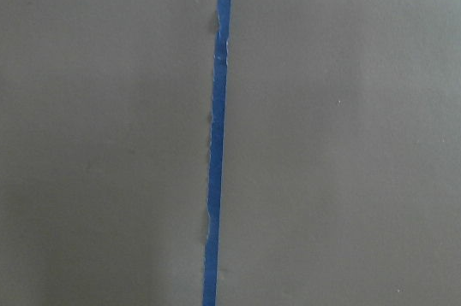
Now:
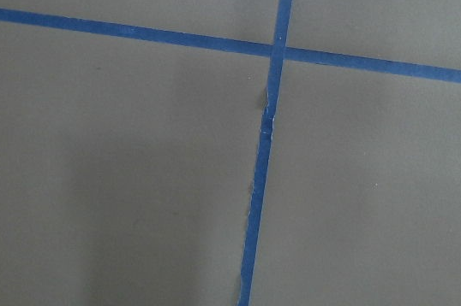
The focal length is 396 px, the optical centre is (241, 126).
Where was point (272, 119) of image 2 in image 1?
[225, 43]
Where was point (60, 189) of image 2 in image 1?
[2, 139]
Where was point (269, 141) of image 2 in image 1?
[225, 67]
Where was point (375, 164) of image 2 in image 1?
[337, 81]
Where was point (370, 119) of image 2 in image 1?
[328, 35]
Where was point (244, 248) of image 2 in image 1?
[209, 181]
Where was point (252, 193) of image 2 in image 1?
[212, 123]
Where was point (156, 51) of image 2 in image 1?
out of view
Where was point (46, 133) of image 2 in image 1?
out of view
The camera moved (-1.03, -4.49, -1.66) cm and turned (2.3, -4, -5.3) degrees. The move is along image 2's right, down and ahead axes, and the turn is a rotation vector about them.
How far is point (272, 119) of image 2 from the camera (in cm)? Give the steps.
Match in image 1: (225, 43)
Lens distortion: small
Corrected for the turn = (225, 43) rotated by (-2.3, 4, 5.3) degrees = (260, 60)
Shift in y = 60 - 119 = -59 px
Pixels from centre = 60 - 126 = -66 px
Depth = (focal length × move down - pixels from centre × move ahead) / shift = (396 × (-4.49) - (-66) × (-1.66)) / (-59) = (-1778.04 - 109.56) / (-59) = -1887.6 / (-59) = 32.0 cm
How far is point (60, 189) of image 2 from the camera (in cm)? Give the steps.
Match in image 1: (2, 139)
Lens distortion: small
Corrected for the turn = (2, 139) rotated by (-2.3, 4, 5.3) degrees = (37, 134)
Shift in y = 134 - 189 = -55 px
Pixels from centre = 134 - 126 = 8 px
Depth = (focal length × move down - pixels from centre × move ahead) / shift = (396 × (-4.49) - 8 × (-1.66)) / (-55) = (-1778.04 - (-13.28)) / (-55) = -1764.76 / (-55) = 32.1 cm
